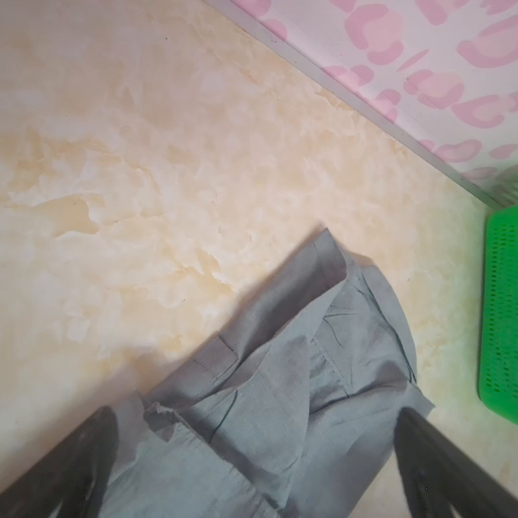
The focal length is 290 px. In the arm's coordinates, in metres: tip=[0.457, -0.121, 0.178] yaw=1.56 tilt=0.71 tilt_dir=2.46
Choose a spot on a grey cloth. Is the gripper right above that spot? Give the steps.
Grey cloth: at (262, 434)
Where the gripper would land: (153, 339)
Offset right in the image ≈ 0.090 m
Offset up in the image ≈ -0.083 m
Image right, in the arm's axes = (cos(yaw), sin(yaw)) = (cos(1.56), sin(1.56)) = (0.011, 1.000)
Image up, in the arm's axes = (-sin(yaw), cos(yaw)) = (-1.000, 0.011)
Move = offset right * image right + offset up * image up = 0.090 * (0.011, 1.000) + (-0.083) * (-1.000, 0.011) = (0.084, 0.089) m
Target = tip + move = (0.457, -0.121) + (0.084, 0.089) = (0.541, -0.032) m
Length of the move = sqrt(0.084^2 + 0.089^2) = 0.122 m
Lined up (within 0.02 m)? 0.122 >= 0.02, so no
